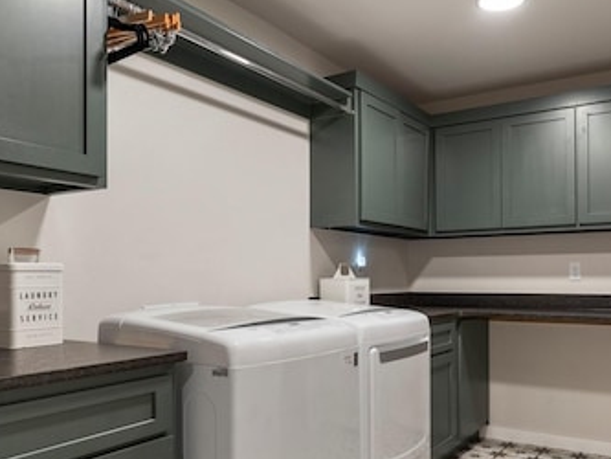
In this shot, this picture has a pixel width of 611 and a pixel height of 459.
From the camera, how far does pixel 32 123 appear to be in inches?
64.5

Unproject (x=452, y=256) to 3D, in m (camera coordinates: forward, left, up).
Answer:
(4.08, -1.09, -0.20)

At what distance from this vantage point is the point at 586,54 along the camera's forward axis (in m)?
3.29

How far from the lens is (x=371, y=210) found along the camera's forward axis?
321 centimetres

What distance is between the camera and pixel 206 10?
269 centimetres

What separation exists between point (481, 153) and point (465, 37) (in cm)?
87

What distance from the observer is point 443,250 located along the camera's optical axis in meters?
4.13

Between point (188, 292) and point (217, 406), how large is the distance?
2.99 feet

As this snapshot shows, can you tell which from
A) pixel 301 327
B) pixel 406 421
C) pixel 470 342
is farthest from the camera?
pixel 470 342

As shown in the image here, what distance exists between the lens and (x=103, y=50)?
1840mm

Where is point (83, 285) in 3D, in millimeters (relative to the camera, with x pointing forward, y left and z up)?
(2071, 789, -208)

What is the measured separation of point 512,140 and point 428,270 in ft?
3.72

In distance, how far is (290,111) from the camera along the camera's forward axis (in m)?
3.13

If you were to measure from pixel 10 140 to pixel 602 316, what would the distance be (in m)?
2.84

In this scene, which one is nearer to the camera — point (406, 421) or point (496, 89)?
point (406, 421)

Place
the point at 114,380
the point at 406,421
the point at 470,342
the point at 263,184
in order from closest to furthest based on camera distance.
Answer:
the point at 114,380
the point at 406,421
the point at 263,184
the point at 470,342

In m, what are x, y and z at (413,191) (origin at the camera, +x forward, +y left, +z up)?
(3.67, -0.71, 0.24)

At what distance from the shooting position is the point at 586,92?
335 centimetres

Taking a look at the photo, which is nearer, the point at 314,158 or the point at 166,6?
the point at 166,6

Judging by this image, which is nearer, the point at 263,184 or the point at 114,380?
the point at 114,380

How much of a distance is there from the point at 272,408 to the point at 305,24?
2090mm

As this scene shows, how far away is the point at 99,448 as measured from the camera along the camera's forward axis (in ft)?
4.55

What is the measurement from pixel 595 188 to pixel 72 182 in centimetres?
286
